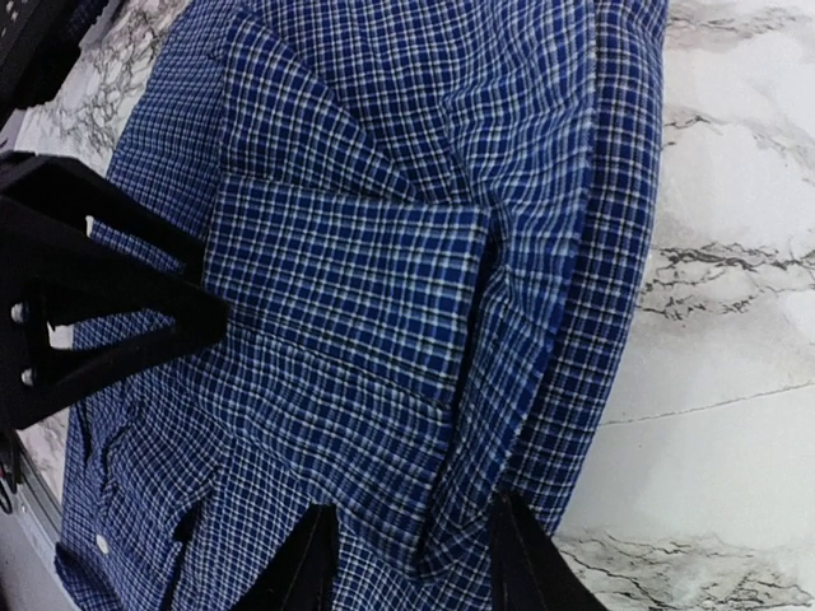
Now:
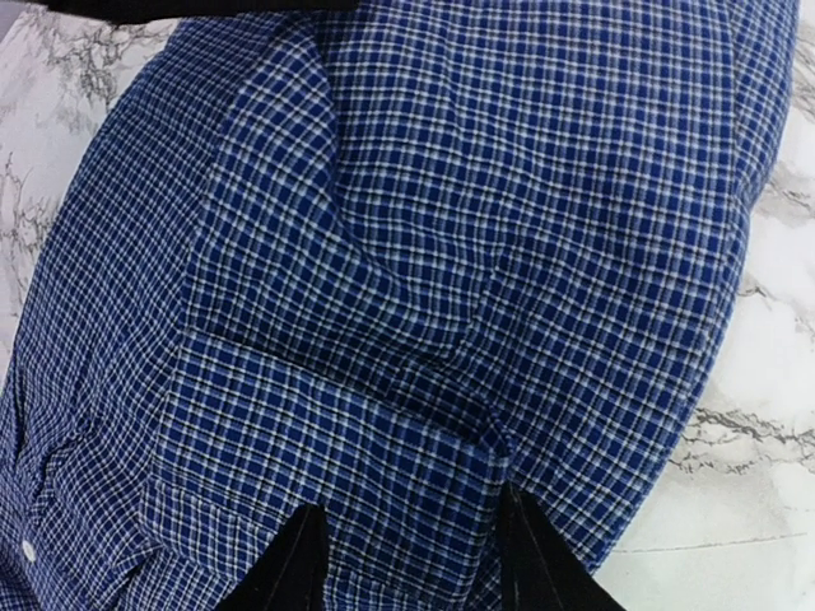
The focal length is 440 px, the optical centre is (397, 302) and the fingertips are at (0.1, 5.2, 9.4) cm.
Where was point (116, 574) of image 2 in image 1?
[171, 541]
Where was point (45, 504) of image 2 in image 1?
[110, 495]
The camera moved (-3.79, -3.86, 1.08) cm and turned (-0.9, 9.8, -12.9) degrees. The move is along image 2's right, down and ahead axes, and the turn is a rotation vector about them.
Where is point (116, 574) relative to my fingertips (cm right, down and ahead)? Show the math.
Match in image 1: (171, 541)
Lens distortion: too large to triangulate
Depth by eye ≈ 14.7 cm
Right of the camera ≈ -13.0 cm
Down from the camera ≈ 12.6 cm
From the fingertips = (right, down, depth) − fingertips = (-13.0, 12.6, 14.7) − (0.1, 5.2, 9.4) = (-13.1, 7.4, 5.3) cm
Between the fingers? no
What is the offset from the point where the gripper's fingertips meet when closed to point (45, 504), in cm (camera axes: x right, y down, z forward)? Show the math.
Match in image 1: (110, 495)
Lens distortion: too large to triangulate
Depth by eye ≈ 15.8 cm
Right of the camera ≈ -18.1 cm
Down from the camera ≈ 10.4 cm
From the fingertips = (right, down, depth) − fingertips = (-18.1, 10.4, 15.8) − (0.1, 5.2, 9.4) = (-18.2, 5.2, 6.4) cm
Between the fingers? no
